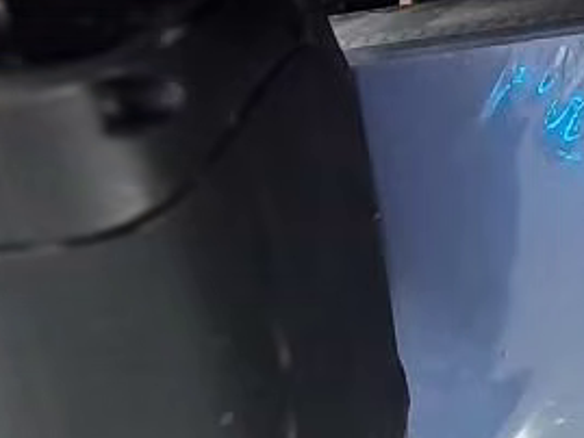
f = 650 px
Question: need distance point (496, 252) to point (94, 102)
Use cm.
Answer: 7.9 cm

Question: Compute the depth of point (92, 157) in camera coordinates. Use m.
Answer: 0.045 m

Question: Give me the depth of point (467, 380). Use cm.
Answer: 16.2 cm

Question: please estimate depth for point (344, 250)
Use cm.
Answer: 7.3 cm

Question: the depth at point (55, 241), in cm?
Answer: 4.9 cm

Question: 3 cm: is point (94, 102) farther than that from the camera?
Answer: yes

